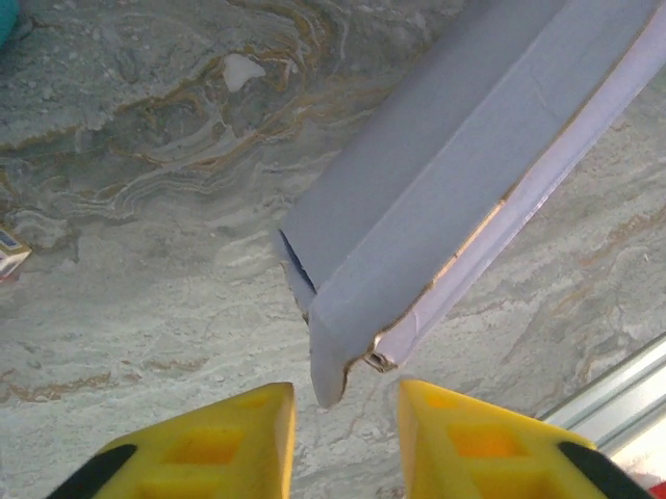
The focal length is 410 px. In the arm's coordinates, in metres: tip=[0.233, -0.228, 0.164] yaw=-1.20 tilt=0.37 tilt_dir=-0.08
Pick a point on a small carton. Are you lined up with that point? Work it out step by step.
Small carton: pixel (15, 252)
Going straight down, the gripper lands at: (301, 280)
Error right in the image ≈ -0.144 m
Error up in the image ≈ 0.022 m
Image right, in the arm's axes = (cos(yaw), sin(yaw)) = (cos(-1.20), sin(-1.20)) = (0.362, -0.932)
Image up, in the arm's axes = (-sin(yaw), cos(yaw)) = (0.932, 0.362)
Move = error right × image right + error up × image up = -0.144 × (0.362, -0.932) + 0.022 × (0.932, 0.362) = (-0.032, 0.142) m
Goal = tip + move = (0.233, -0.228) + (-0.032, 0.142) = (0.201, -0.086) m
Length of the move = √((-0.032)² + 0.142²) = 0.146 m
Lined up (within 0.02 m)? 0.146 ≥ 0.02, so no
